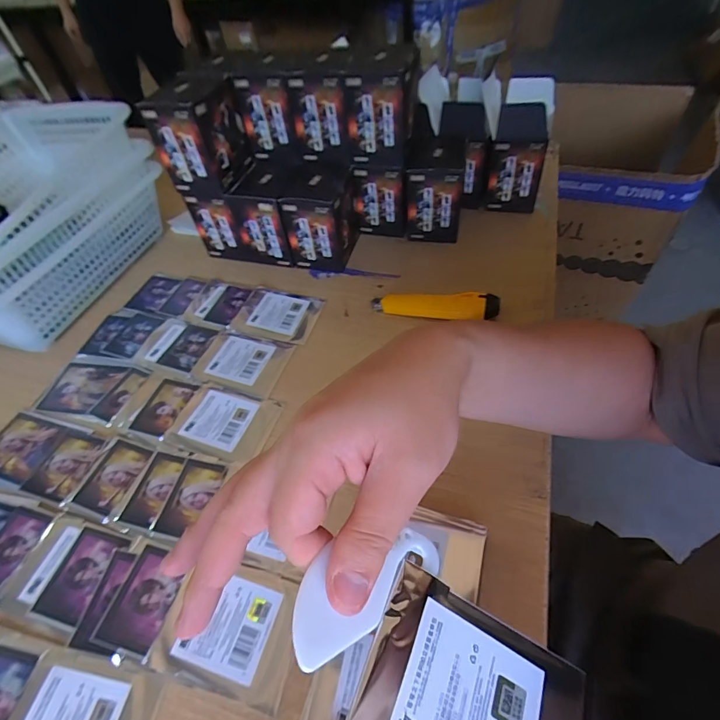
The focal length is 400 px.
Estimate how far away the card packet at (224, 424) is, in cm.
42.8
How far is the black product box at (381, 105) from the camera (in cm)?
50.4
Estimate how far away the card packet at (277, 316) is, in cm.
52.2
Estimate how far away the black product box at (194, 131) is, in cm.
51.0
